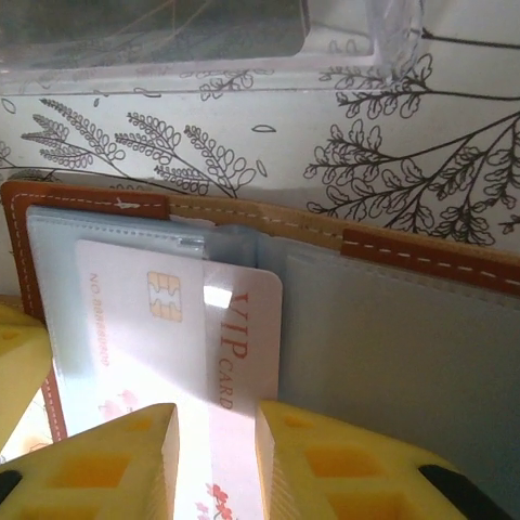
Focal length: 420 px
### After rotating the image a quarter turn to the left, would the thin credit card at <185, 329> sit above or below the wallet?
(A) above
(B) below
B

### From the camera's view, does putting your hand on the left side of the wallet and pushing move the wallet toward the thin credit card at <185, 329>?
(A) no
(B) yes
A

